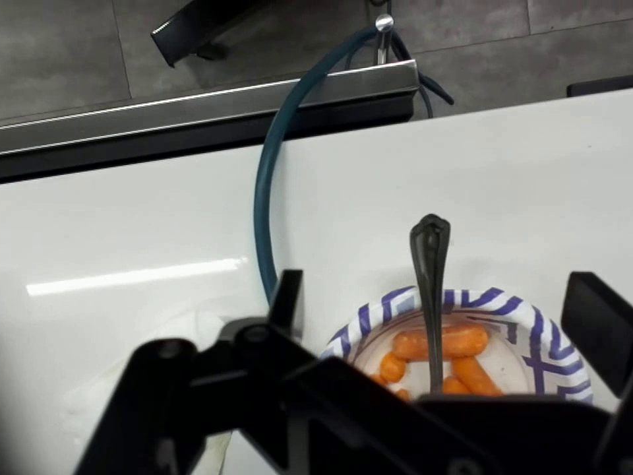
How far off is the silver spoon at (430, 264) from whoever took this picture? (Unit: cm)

21 centimeters

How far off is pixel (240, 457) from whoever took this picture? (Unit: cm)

29 centimeters

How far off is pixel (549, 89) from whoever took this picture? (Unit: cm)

105 centimeters

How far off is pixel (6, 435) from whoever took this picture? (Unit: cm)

31 centimeters

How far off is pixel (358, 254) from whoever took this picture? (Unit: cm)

27 centimeters

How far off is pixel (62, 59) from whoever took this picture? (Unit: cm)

115 centimeters

